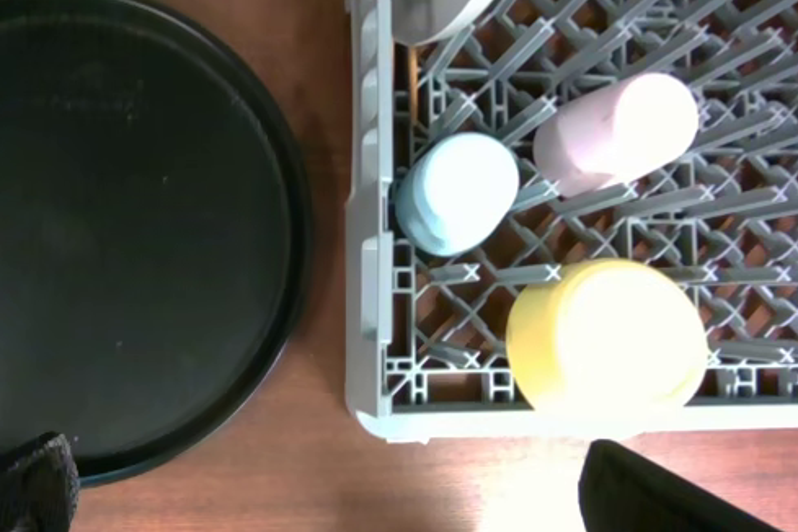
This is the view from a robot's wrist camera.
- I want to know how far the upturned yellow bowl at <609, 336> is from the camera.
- ~31.3 centimeters
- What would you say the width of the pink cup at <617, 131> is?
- ~6.2 centimeters
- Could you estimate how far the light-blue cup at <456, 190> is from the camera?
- ~31.4 centimeters
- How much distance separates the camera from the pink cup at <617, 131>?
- ~32.4 centimeters
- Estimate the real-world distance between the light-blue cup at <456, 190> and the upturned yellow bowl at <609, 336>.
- ~12.6 centimeters
